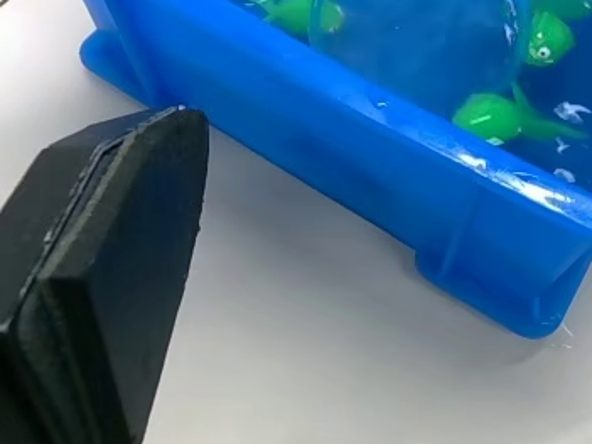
Between the surface at (523, 27) and the surface at (591, 228), the one that lies farther from the camera is the surface at (523, 27).
As the crow flies, the surface at (591, 228) to the surface at (449, 161) is 3.4 centimeters.
The surface at (169, 93) is farther from the camera than the surface at (110, 196) by 17.2 centimeters.
Looking through the camera, the surface at (280, 73) is about 15.7 centimeters away.
From the lens, the surface at (449, 161) is about 14.3 centimeters away.
The surface at (510, 360) lies at a distance from the surface at (280, 73) of about 11.4 centimeters.
